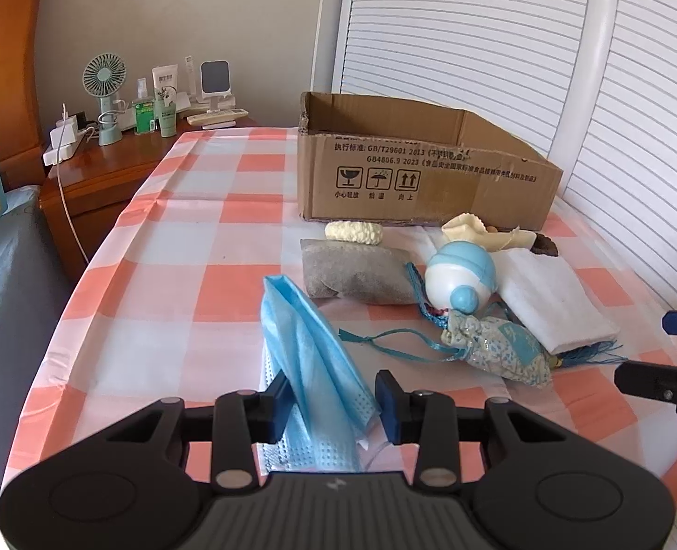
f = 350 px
Along the viewing direction, how far away is pixel (431, 35), in cm?
Answer:
Roughly 63.7 cm.
What distance is the checked tablecloth at pixel (191, 262) from the camera at, in cm?
Answer:
Looks like 24.3 cm.
pixel (400, 230) further than 62 cm from cam
Answer:
No
In this picture, how far from the camera is the blue face mask at pixel (314, 350), in cm?
Answer:
13.3 cm, roughly.
How far is pixel (400, 230) away from the blue face mask at pixel (314, 350), in cm?
Answer:
The distance is about 19.3 cm.
Can you measure pixel (502, 196) to the checked tablecloth at pixel (191, 262), in cm?
Answer:
Roughly 27.6 cm in a straight line.
Report the depth value at pixel (502, 196). (Unit: cm)
Answer:
Its depth is about 29.6 cm.
